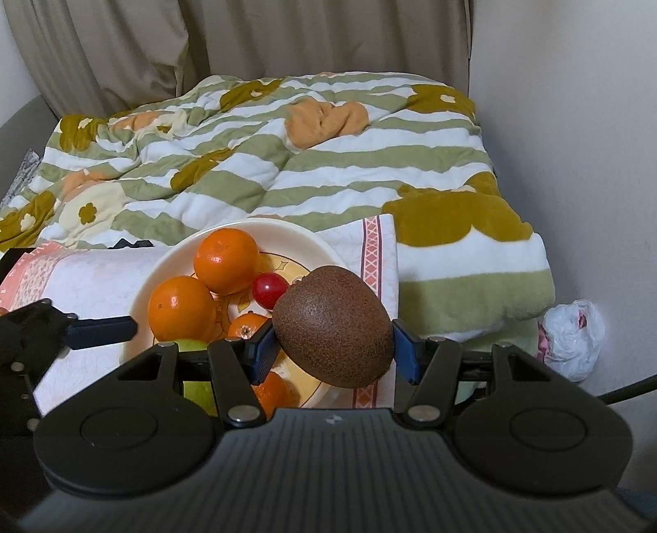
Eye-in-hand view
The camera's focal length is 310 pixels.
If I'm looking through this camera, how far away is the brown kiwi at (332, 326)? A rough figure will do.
The depth is 5 inches.
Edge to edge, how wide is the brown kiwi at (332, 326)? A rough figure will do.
2 inches or so.
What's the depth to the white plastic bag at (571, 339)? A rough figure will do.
Estimated at 17 inches.
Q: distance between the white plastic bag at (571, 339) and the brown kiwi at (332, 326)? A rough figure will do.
Somewhere around 22 inches.
